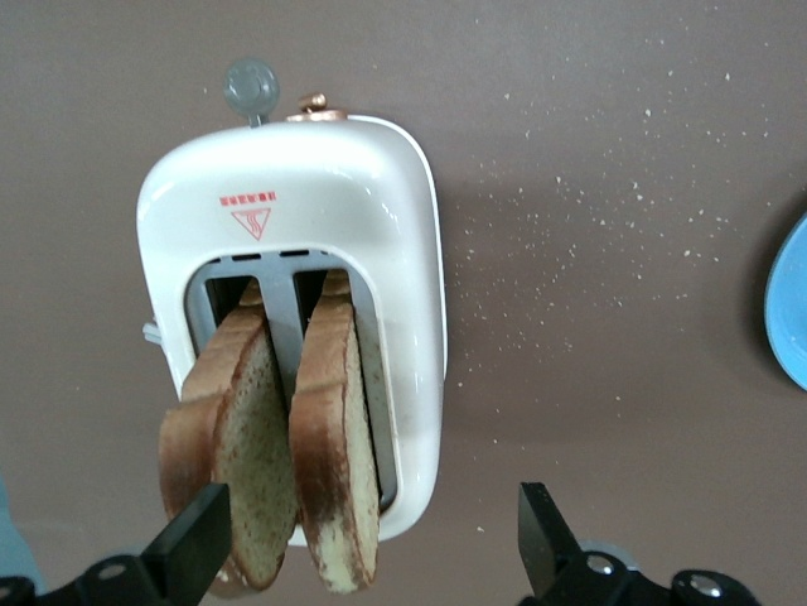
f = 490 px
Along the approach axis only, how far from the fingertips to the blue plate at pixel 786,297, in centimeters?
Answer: 19.2 cm.
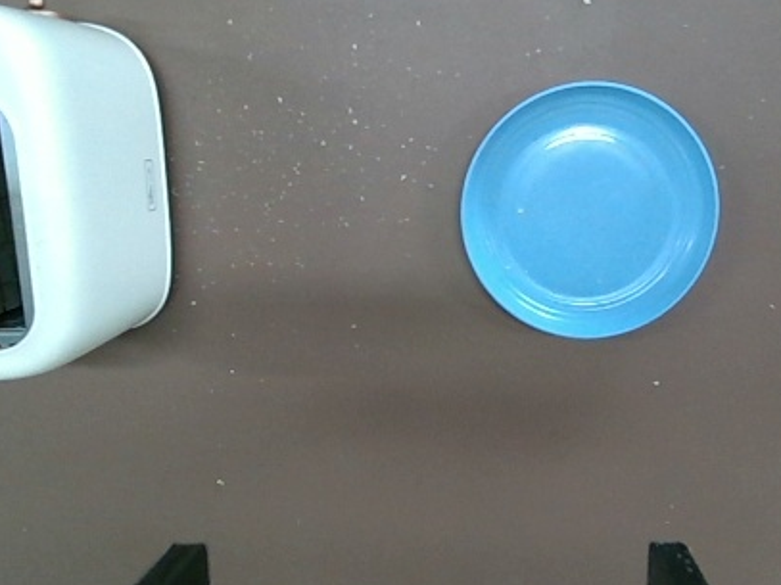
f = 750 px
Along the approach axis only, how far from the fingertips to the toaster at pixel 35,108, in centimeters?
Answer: 26.2 cm.
